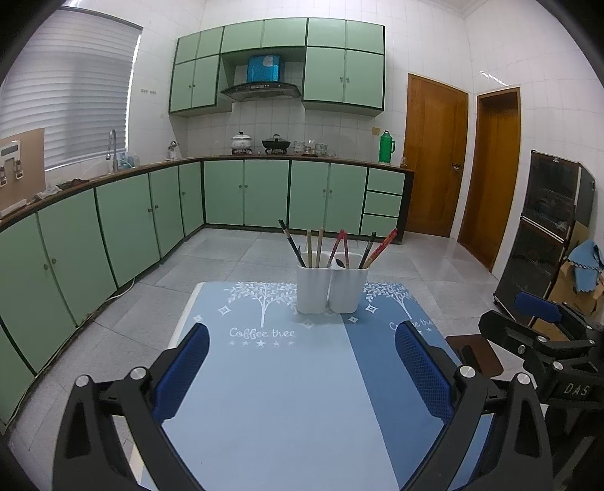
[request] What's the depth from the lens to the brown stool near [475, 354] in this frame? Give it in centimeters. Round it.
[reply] 69 cm
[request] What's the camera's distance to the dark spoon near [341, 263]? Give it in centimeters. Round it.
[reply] 48 cm
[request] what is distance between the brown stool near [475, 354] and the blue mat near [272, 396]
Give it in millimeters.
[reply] 862 mm
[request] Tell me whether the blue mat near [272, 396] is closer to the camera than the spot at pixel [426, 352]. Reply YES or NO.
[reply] NO
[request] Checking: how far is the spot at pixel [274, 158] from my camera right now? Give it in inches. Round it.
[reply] 82 in
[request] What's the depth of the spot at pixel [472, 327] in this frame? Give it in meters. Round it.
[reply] 1.17 m
